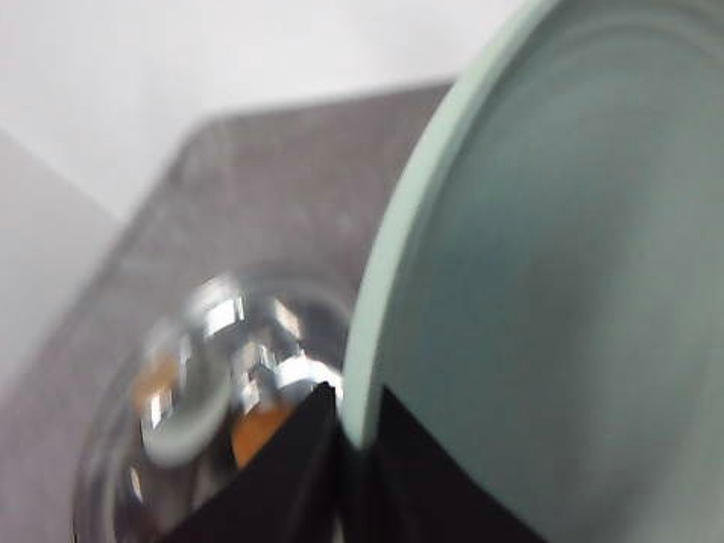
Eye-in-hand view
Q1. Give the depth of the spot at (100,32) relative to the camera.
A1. about 982 mm

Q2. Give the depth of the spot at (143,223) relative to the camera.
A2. about 941 mm

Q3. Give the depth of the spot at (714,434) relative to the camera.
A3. about 206 mm

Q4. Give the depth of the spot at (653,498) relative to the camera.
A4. about 196 mm

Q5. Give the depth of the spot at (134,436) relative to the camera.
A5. about 498 mm

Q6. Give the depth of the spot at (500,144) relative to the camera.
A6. about 136 mm

